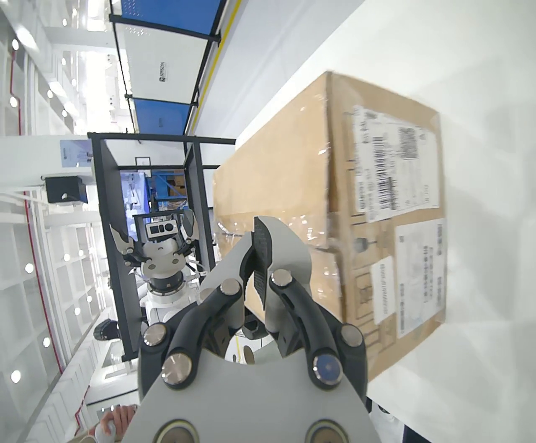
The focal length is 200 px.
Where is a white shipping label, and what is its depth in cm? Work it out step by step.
Location: (397, 168)
Endpoints: (394, 117), (398, 214)
Size in the image = √((398 − 394)² + (214 − 117)²) = 97 px
Real size ≈ 8.4 cm
Distance = focal length × real size / size in the image = 200 × 8.4 / 97 = 17.3 cm
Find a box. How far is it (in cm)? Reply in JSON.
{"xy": [346, 163], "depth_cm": 14.5}
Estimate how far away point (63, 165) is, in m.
3.17
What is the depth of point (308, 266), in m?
0.09
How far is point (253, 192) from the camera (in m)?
0.24
